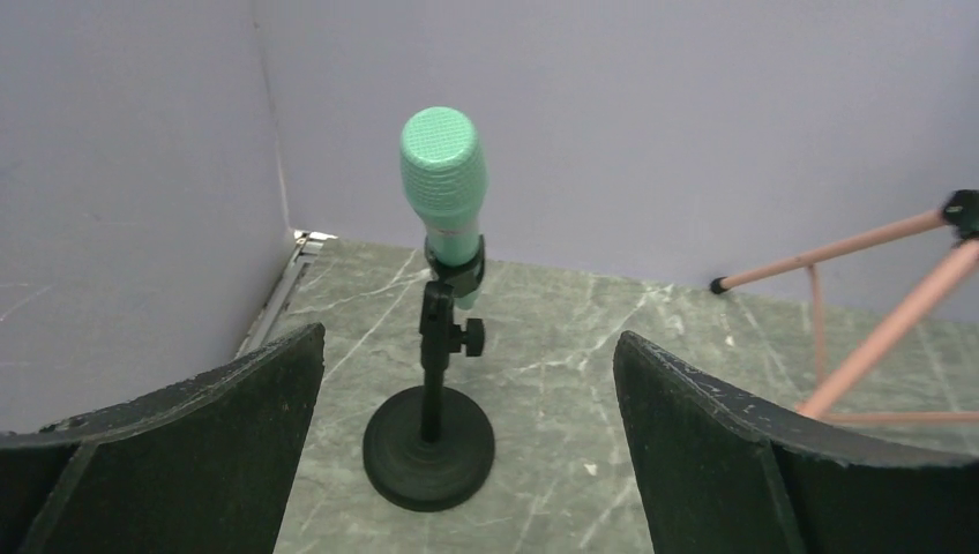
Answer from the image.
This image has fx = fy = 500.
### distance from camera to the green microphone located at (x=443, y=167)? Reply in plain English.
Along the camera's viewing axis, the green microphone located at (x=443, y=167) is 23 cm out.

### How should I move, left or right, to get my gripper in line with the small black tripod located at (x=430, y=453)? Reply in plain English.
Relative to the gripper, the small black tripod located at (x=430, y=453) is on the left.

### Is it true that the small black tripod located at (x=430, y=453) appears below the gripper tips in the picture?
Yes.

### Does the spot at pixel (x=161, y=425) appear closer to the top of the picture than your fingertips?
No.

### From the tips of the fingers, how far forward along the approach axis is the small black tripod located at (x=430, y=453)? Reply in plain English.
Ignoring sideways offset, the small black tripod located at (x=430, y=453) is ahead of the fingertips along the approach axis by 7 cm.

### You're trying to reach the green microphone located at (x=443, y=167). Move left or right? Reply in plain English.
To grasp the green microphone located at (x=443, y=167), the jaws have to slide left.

